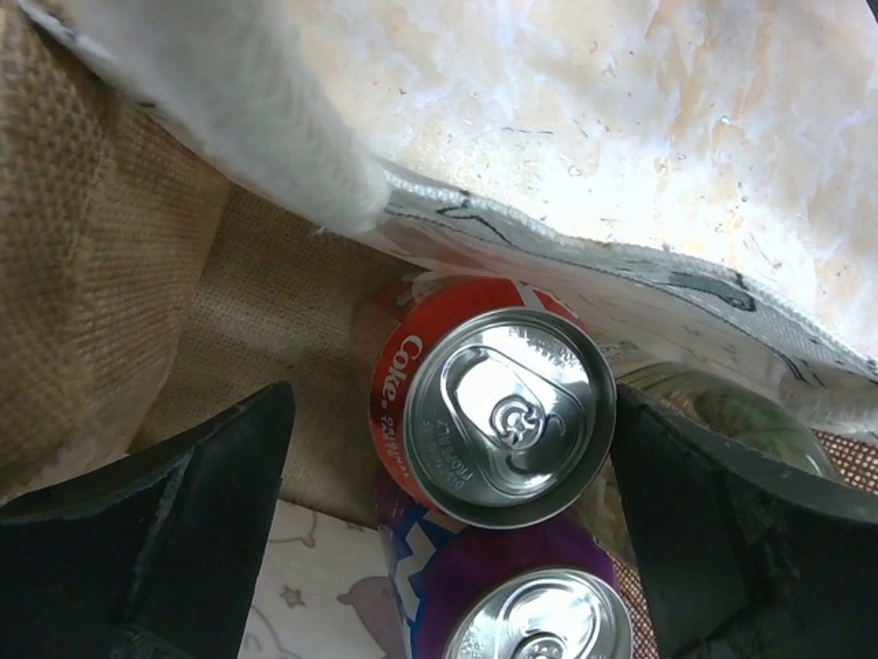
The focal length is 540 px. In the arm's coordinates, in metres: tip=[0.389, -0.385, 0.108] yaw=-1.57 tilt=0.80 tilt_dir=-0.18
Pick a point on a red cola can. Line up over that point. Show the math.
Red cola can: at (501, 412)
Going straight down, the gripper lands at: (449, 399)
Offset right in the image ≈ 0.008 m
Offset up in the image ≈ 0.002 m
Image right, in the arm's axes = (cos(yaw), sin(yaw)) = (cos(-1.57), sin(-1.57)) = (0.001, -1.000)
Image up, in the arm's axes = (-sin(yaw), cos(yaw)) = (1.000, 0.001)
Move = offset right * image right + offset up * image up = 0.008 * (0.001, -1.000) + 0.002 * (1.000, 0.001) = (0.002, -0.008) m
Goal = tip + move = (0.389, -0.385) + (0.002, -0.008) = (0.391, -0.393) m
Distance to move = sqrt(0.002^2 + (-0.008)^2) = 0.008 m
Lined up to begin with (within 0.02 m)? 0.008 < 0.02, so yes
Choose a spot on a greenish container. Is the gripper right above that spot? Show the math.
Greenish container: at (714, 412)
Going straight down, the gripper lands at: (449, 399)
Offset right in the image ≈ 0.067 m
Offset up in the image ≈ -0.002 m
Image right, in the arm's axes = (cos(yaw), sin(yaw)) = (cos(-1.57), sin(-1.57)) = (0.001, -1.000)
Image up, in the arm's axes = (-sin(yaw), cos(yaw)) = (1.000, 0.001)
Move = offset right * image right + offset up * image up = 0.067 * (0.001, -1.000) + (-0.002) * (1.000, 0.001) = (-0.002, -0.067) m
Goal = tip + move = (0.389, -0.385) + (-0.002, -0.067) = (0.387, -0.452) m
Distance to move = sqrt((-0.002)^2 + (-0.067)^2) = 0.067 m
Lined up (within 0.02 m)? 0.067 >= 0.02, so no
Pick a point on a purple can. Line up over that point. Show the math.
Purple can: at (535, 625)
Going straight down, the gripper lands at: (449, 399)
Offset right in the image ≈ 0.018 m
Offset up in the image ≈ -0.056 m
Image right, in the arm's axes = (cos(yaw), sin(yaw)) = (cos(-1.57), sin(-1.57)) = (0.001, -1.000)
Image up, in the arm's axes = (-sin(yaw), cos(yaw)) = (1.000, 0.001)
Move = offset right * image right + offset up * image up = 0.018 * (0.001, -1.000) + (-0.056) * (1.000, 0.001) = (-0.056, -0.018) m
Goal = tip + move = (0.389, -0.385) + (-0.056, -0.018) = (0.333, -0.403) m
Distance to move = sqrt((-0.056)^2 + (-0.018)^2) = 0.059 m
Lined up to begin with (within 0.02 m)? 0.059 >= 0.02, so no
